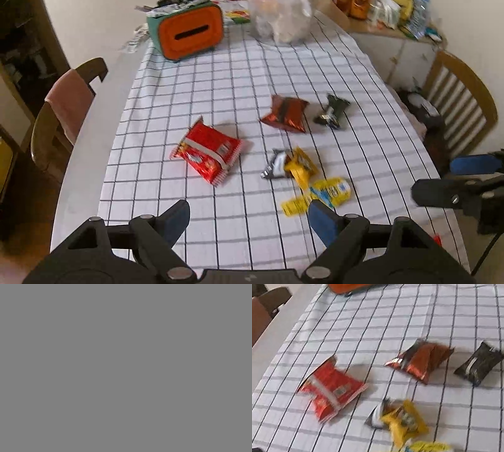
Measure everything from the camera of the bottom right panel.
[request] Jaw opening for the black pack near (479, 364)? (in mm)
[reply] Maybe 40 millimeters.
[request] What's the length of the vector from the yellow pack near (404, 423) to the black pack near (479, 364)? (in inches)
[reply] approx 6.1 inches
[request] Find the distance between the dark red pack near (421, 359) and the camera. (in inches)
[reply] It's roughly 16.7 inches from the lens.
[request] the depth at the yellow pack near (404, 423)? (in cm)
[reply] 37.9 centimeters.
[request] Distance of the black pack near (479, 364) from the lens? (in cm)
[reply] The depth is 41.0 centimeters.
